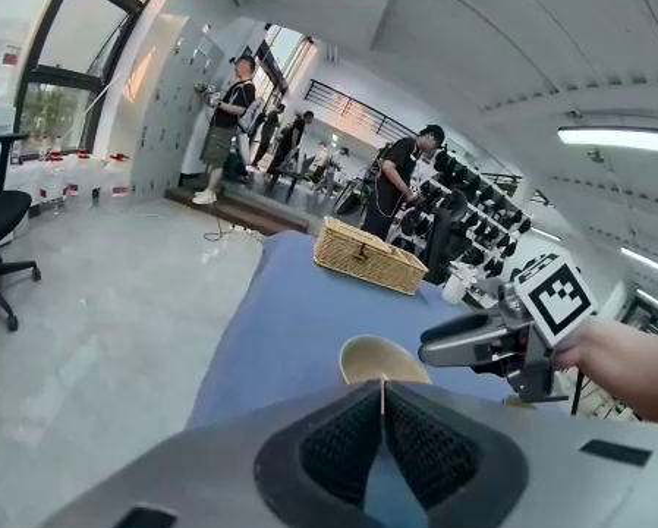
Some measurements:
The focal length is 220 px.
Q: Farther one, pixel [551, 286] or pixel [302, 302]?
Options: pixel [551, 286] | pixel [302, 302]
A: pixel [302, 302]
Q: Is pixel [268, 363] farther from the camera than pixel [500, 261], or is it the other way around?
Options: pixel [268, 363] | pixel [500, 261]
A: pixel [500, 261]
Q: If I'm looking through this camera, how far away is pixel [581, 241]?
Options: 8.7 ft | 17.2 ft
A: 8.7 ft
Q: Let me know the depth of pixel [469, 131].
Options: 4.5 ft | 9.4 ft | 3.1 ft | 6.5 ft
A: 9.4 ft
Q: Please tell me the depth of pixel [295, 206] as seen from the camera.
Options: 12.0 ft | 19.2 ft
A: 12.0 ft
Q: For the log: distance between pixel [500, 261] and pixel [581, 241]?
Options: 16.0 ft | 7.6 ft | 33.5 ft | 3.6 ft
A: 7.6 ft
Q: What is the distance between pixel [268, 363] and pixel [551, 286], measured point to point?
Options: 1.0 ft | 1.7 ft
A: 1.0 ft
